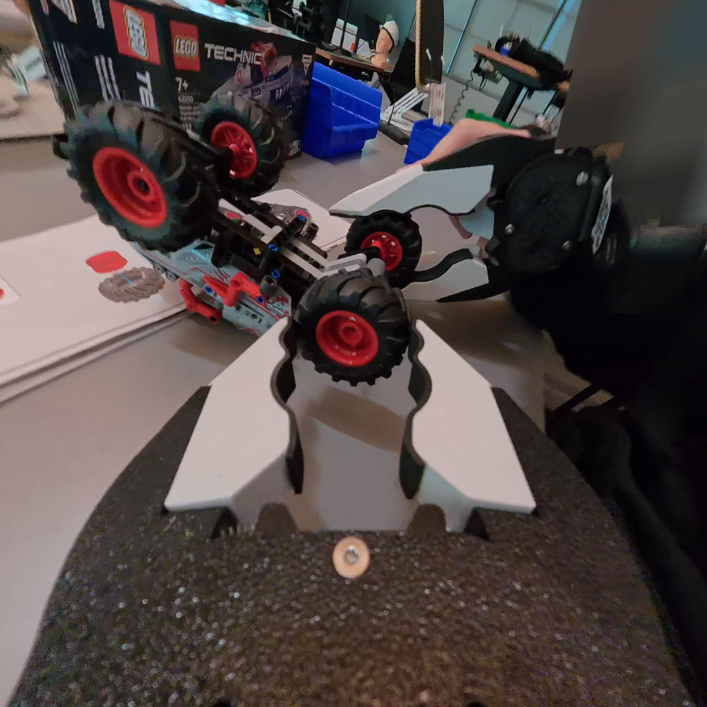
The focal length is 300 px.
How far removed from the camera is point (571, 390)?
149.8 centimetres

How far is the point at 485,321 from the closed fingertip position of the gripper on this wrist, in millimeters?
228

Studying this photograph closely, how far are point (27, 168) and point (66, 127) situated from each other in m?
0.261

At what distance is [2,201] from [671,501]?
0.542 meters

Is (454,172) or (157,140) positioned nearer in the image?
(157,140)

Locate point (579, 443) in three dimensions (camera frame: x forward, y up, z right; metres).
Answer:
(0.273, -0.083, 0.208)

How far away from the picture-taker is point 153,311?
20.7 centimetres

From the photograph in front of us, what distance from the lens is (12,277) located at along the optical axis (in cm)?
19.4

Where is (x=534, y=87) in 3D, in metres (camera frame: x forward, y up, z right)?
(2.225, 1.996, 1.355)

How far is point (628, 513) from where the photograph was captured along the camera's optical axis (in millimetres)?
204

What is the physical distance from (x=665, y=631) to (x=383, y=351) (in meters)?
0.216

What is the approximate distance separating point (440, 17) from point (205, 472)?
1610 mm

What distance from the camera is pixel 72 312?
0.189m

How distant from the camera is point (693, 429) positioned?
0.683ft

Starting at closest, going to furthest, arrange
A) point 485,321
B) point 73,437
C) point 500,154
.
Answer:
point 73,437, point 500,154, point 485,321

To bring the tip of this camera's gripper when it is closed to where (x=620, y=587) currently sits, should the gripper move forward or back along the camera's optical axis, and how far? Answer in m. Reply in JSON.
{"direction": "back", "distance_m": 0.103}

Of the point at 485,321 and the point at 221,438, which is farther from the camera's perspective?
the point at 485,321

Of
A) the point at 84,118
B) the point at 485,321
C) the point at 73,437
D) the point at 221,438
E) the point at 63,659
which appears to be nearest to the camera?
the point at 63,659

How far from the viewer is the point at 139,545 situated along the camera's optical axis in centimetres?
5.5

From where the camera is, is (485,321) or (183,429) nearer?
(183,429)

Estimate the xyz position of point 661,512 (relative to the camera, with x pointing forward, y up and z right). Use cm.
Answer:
(19.7, -10.6, 20.5)

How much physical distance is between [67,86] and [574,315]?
504 mm

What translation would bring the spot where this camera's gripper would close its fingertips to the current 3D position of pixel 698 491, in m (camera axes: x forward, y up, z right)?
(0.035, -0.102, 0.218)

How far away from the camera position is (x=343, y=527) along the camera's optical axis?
0.506 feet

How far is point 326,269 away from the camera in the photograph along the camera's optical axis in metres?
0.196

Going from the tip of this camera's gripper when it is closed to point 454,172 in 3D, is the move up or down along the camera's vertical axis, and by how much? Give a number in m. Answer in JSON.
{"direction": "up", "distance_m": 0.092}

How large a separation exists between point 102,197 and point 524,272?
24.5 cm
